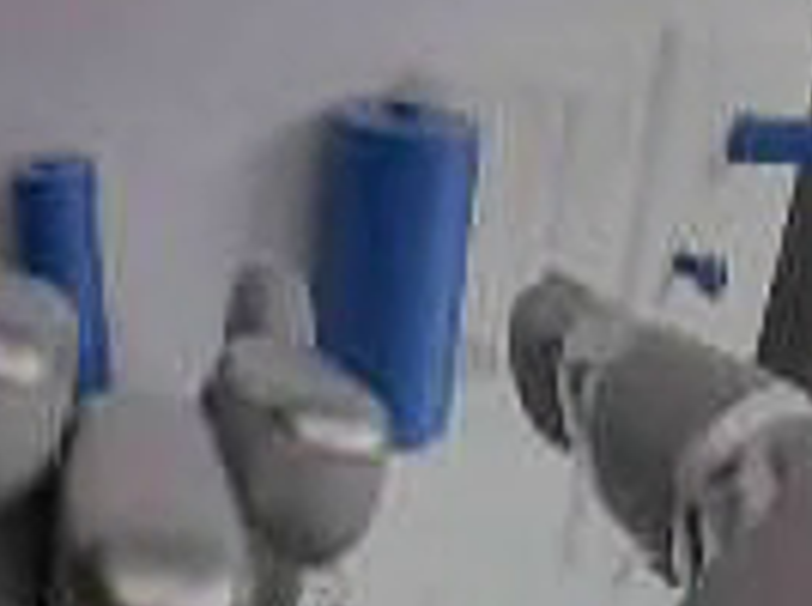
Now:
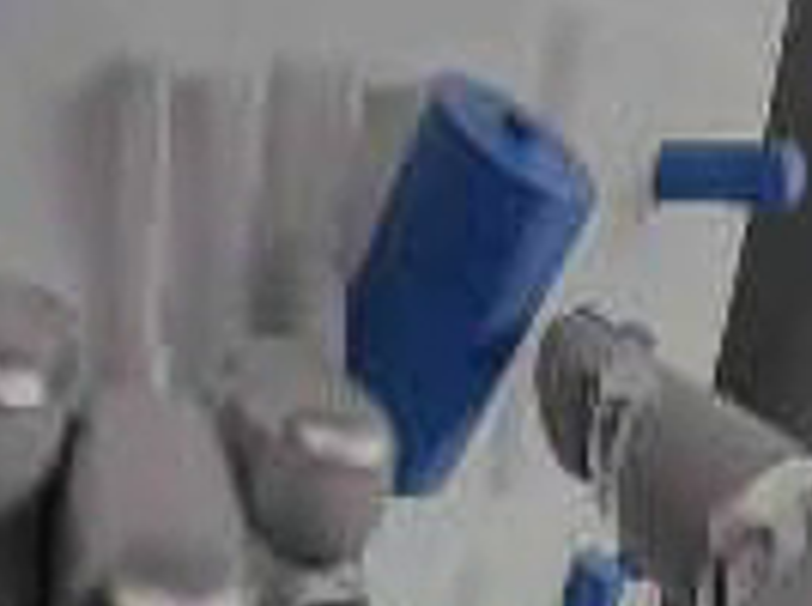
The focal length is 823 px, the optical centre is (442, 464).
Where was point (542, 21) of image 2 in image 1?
[654, 29]
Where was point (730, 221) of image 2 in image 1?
[783, 182]
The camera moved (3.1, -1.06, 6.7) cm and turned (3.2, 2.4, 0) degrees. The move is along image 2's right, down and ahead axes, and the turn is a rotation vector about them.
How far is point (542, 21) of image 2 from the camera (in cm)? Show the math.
Same point in image 1: (654, 29)
Lens distortion: too large to triangulate
Depth ≈ 18.3 cm
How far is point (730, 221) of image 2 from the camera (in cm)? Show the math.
Same point in image 1: (783, 182)
Lens distortion: too large to triangulate
Depth ≈ 30.5 cm
